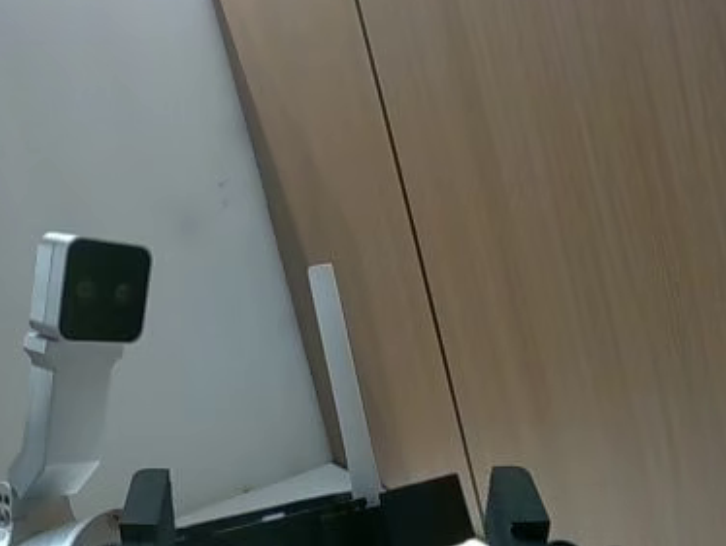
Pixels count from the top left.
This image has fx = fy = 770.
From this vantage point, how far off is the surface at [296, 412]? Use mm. roughly 992 millimeters
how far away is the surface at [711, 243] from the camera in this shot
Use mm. roughly 385 millimeters
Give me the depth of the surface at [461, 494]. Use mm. roughly 204 millimeters
